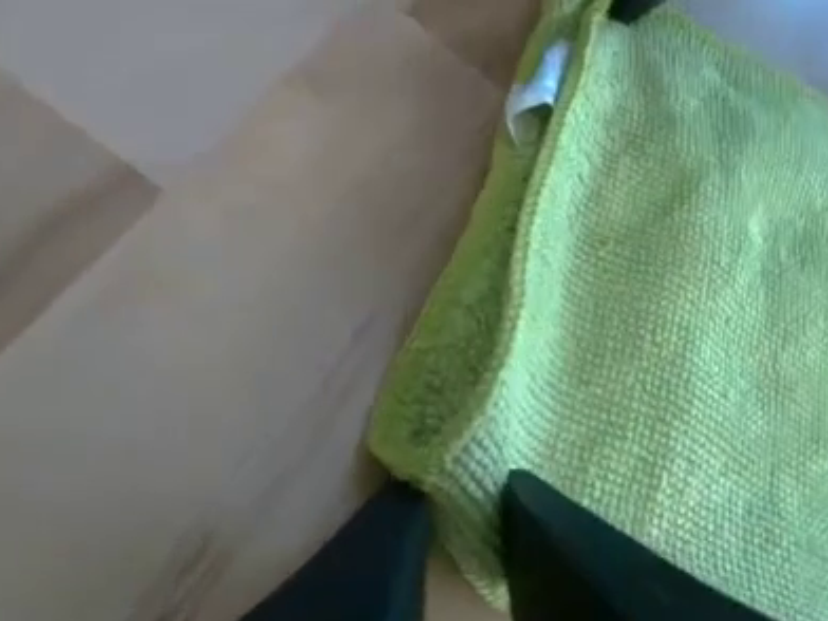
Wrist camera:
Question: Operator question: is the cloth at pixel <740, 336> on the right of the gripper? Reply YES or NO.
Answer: YES

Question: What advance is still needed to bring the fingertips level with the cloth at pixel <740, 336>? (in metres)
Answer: Approximately 0.031m

